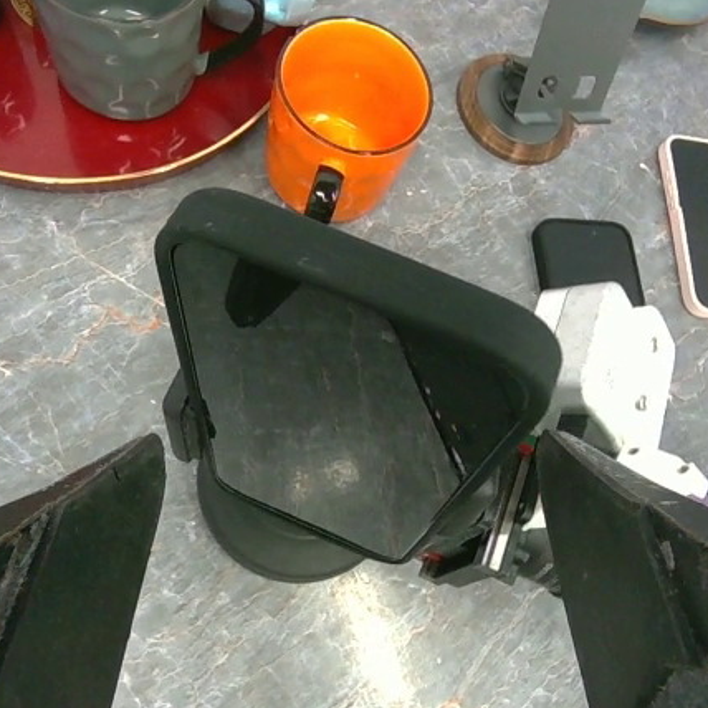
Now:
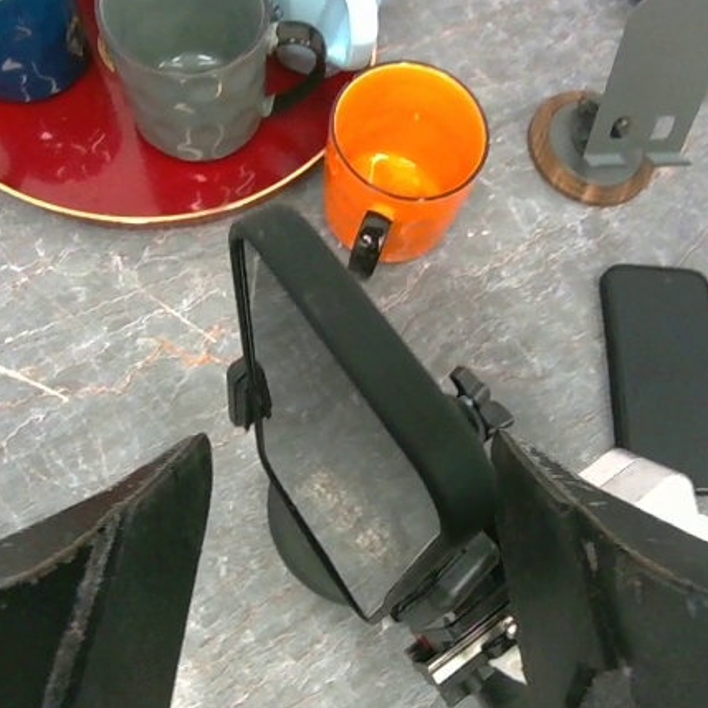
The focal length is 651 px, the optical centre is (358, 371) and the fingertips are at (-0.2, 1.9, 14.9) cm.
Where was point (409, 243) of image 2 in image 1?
[353, 201]
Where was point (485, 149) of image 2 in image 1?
[429, 105]
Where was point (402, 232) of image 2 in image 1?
[350, 188]
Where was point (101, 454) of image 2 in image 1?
[53, 427]
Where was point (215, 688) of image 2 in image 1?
[194, 652]
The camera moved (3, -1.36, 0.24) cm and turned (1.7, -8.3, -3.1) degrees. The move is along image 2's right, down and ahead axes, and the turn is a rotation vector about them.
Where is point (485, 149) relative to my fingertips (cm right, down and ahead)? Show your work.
Match in image 1: (429, 105)
Lens distortion: small
With the camera's turn undone = (429, 105) rotated by (-1.7, 8.3, 3.1) degrees = (539, 127)
Disparity in x = 539 − 485 = 54 px
Pixels from centre = 539 − 358 = 181 px
Depth = (focal length × move right − pixels from centre × move ahead) / disparity = (651 × 3 − 181 × 0.24) / 54 = (1953 − 43.44) / 54 = 1909.56 / 54 = 35.4 cm
Right of the camera = (x − centre x) × depth / focal length = (485 − 358) × 35.4 / 651 = 6.9 cm
Down from the camera = (y − centre y) × depth / focal length = (149 − 371) × 35.4 / 651 = -12.1 cm
From the fingertips = (right, down, depth) − fingertips = (6.9, -12.1, 35.4) − (-0.2, 1.9, 14.9) = (7.1, -14.0, 20.5) cm
Would the fingertips close on that exact spot? no
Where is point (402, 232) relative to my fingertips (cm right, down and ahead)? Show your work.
Match in image 1: (350, 188)
Lens distortion: small
With the camera's turn undone = (350, 188) rotated by (-1.7, 8.3, 3.1) degrees = (454, 209)
Disparity in x = 454 − 402 = 52 px
Pixels from centre = 454 − 358 = 96 px
Depth = (focal length × move right − pixels from centre × move ahead) / disparity = (651 × 3 − 96 × 0.24) / 52 = (1953 − 23.04) / 52 = 1929.96 / 52 = 37.1 cm
Right of the camera = (x − centre x) × depth / focal length = (402 − 358) × 37.1 / 651 = 2.5 cm
Down from the camera = (y − centre y) × depth / focal length = (232 − 371) × 37.1 / 651 = -7.9 cm
From the fingertips = (right, down, depth) − fingertips = (2.5, -7.9, 37.1) − (-0.2, 1.9, 14.9) = (2.7, -9.8, 22.2) cm
Would the fingertips close on that exact spot? no
